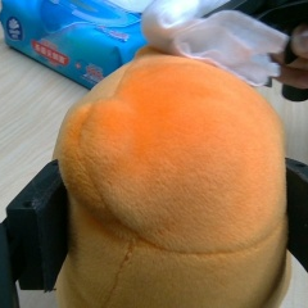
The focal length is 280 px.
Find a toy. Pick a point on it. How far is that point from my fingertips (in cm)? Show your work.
Where the fingertips would meet: at (172, 172), depth: about 11.4 cm
Toy: at (179, 186), depth: about 6.4 cm
Ahead = object depth - fingertip depth = 6.4 - 11.4 = -5.0 cm
Right of the fingertips: about -0.3 cm
Down from the fingertips: about 0.0 cm
Straight-line distance = sqrt(ahead^2 + right^2 + down^2) = sqrt((-5.0)^2 + (-0.3)^2 + 0.0^2) = 5.0 cm
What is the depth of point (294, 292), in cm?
18.2
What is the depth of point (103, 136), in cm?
6.6
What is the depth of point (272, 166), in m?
0.073
